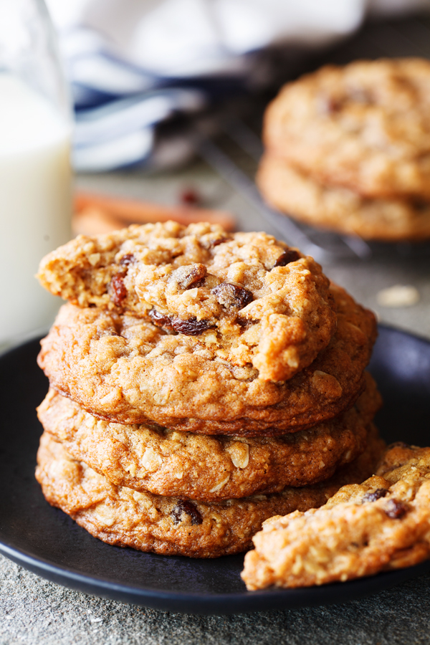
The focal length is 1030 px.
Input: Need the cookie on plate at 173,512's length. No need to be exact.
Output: 0.08 m
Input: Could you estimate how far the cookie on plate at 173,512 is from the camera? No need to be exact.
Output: 0.25 m
